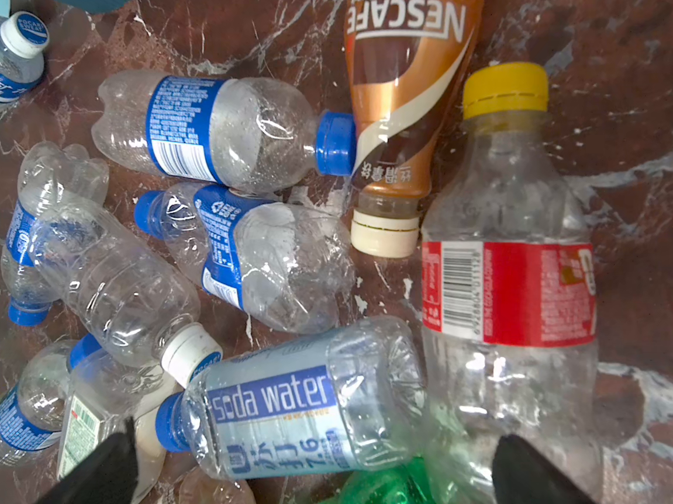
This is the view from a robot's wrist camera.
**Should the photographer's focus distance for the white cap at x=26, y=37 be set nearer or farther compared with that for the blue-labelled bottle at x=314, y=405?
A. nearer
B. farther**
B

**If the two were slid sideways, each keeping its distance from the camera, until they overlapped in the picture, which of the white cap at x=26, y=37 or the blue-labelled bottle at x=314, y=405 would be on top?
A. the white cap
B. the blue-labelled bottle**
B

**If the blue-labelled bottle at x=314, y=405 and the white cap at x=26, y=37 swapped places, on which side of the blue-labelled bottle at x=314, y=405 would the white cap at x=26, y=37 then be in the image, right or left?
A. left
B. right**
B

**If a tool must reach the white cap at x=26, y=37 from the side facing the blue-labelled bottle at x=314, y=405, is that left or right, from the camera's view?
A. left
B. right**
B

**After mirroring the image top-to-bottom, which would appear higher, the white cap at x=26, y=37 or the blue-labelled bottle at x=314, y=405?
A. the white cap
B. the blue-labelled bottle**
B

